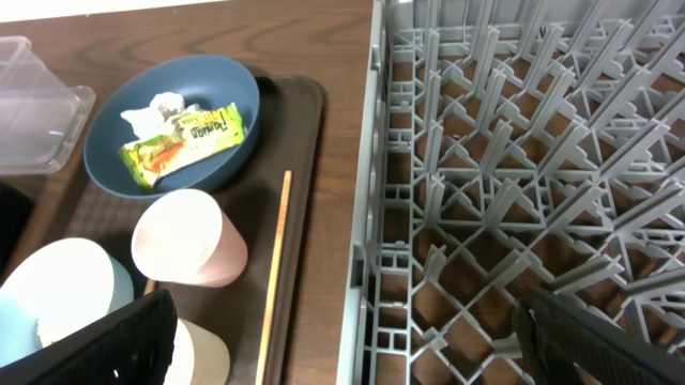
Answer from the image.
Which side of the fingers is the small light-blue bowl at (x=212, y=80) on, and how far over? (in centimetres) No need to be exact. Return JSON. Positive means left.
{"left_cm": 16}
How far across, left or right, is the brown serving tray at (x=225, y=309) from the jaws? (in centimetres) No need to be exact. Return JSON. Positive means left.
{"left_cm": 11}
